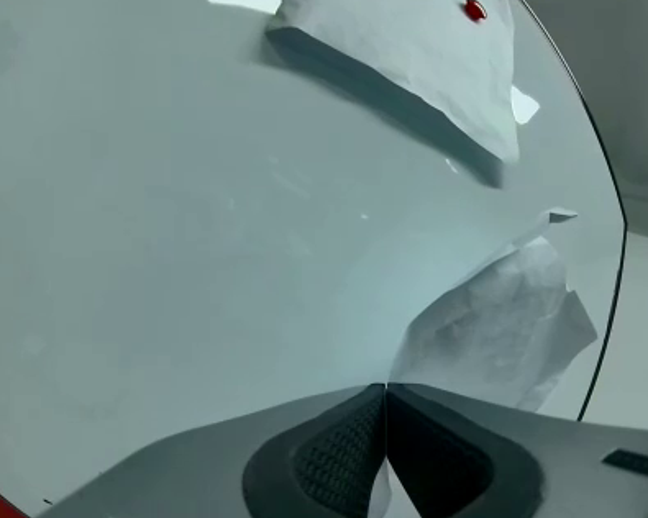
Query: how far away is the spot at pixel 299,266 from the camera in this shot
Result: 12.0cm
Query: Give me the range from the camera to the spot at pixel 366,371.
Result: 12.9cm
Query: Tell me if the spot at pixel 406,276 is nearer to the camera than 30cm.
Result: yes
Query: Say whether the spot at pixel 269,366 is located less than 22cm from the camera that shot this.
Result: yes
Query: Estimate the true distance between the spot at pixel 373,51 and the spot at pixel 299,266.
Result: 13.2cm
